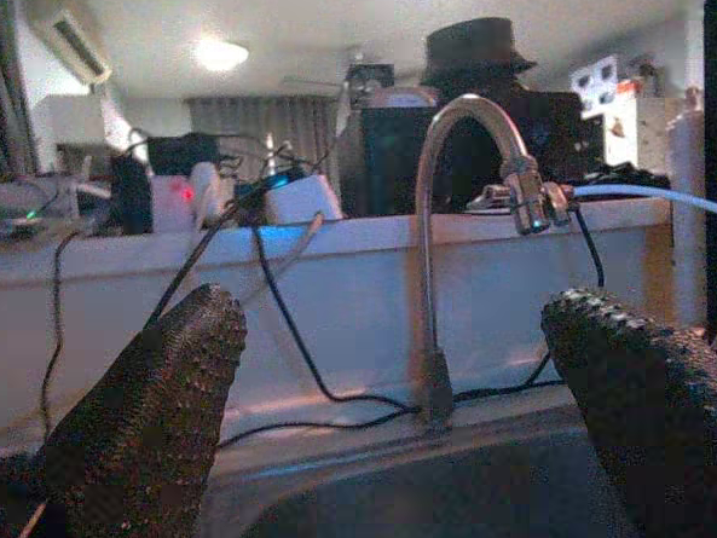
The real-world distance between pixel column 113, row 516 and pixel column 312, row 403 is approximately 0.49 m.
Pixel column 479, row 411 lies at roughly 0.56 m from the camera.
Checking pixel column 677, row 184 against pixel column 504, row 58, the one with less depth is pixel column 677, row 184.
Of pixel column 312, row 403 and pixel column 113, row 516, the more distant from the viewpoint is pixel column 312, row 403.
